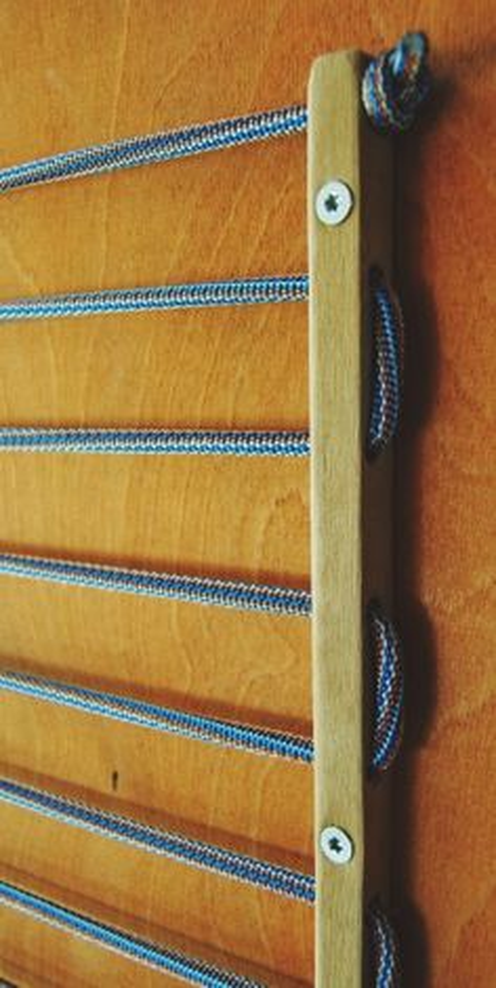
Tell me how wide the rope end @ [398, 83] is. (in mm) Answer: The real width of the rope end @ [398, 83] is roughly 13 millimeters.
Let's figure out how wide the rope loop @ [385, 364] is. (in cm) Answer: A gripper closing on the rope loop @ [385, 364] needs an opening of about 0.6 centimeters.
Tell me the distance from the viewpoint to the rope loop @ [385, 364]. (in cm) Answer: The camera sees the rope loop @ [385, 364] at a depth of 28.7 centimeters.
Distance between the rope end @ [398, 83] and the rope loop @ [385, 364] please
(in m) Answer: The distance separating the rope end @ [398, 83] and the rope loop @ [385, 364] is roughly 0.057 meters.
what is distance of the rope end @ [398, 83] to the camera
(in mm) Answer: From the viewpoint of this photo, the rope end @ [398, 83] is 275 millimeters away.
